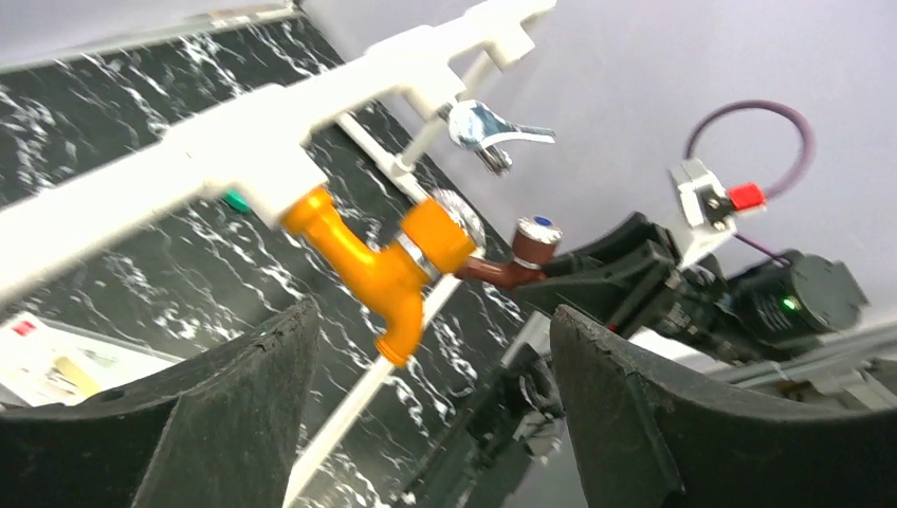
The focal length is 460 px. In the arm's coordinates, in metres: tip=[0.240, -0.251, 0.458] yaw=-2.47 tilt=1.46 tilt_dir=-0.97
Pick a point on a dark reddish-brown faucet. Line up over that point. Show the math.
Dark reddish-brown faucet: at (536, 235)
Going straight down, the gripper lands at: (206, 468)
Gap right in the picture ~ 0.149 m
Gap up in the picture ~ 0.141 m
Picture right, in the arm's axes = (cos(yaw), sin(yaw)) = (cos(-2.47), sin(-2.47)) = (-0.783, -0.622)
Picture up, in the arm's axes = (-sin(yaw), cos(yaw)) = (0.622, -0.783)
Move = gap right * picture right + gap up * picture up = 0.149 * (-0.783, -0.622) + 0.141 * (0.622, -0.783) = (-0.029, -0.203) m
Target = tip + move = (0.240, -0.251) + (-0.029, -0.203) = (0.211, -0.454) m
Distance to move = sqrt((-0.029)**2 + (-0.203)**2) = 0.205 m
Lined up before the move (within 0.02 m)? 0.205 >= 0.02, so no
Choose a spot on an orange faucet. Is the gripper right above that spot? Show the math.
Orange faucet: at (384, 275)
Going straight down, the gripper lands at: (206, 468)
Gap right in the picture ~ 0.010 m
Gap up in the picture ~ 0.047 m
Picture right, in the arm's axes = (cos(yaw), sin(yaw)) = (cos(-2.47), sin(-2.47)) = (-0.783, -0.622)
Picture up, in the arm's axes = (-sin(yaw), cos(yaw)) = (0.622, -0.783)
Move = gap right * picture right + gap up * picture up = 0.010 * (-0.783, -0.622) + 0.047 * (0.622, -0.783) = (0.021, -0.043) m
Target = tip + move = (0.240, -0.251) + (0.021, -0.043) = (0.261, -0.294) m
Distance to move = sqrt(0.021**2 + (-0.043)**2) = 0.048 m
Lined up (within 0.02 m)? 0.048 >= 0.02, so no
